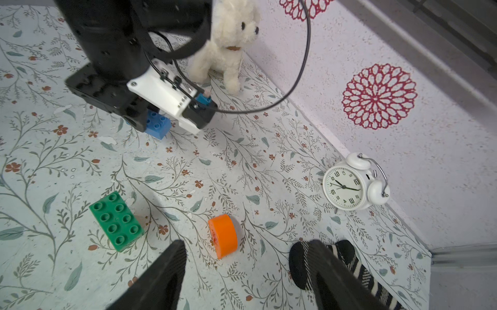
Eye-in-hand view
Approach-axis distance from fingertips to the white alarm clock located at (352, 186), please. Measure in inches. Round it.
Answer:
Looks like 10 inches.
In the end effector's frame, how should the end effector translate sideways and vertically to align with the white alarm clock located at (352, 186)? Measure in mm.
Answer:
Shift 244 millimeters to the right and 160 millimeters down.
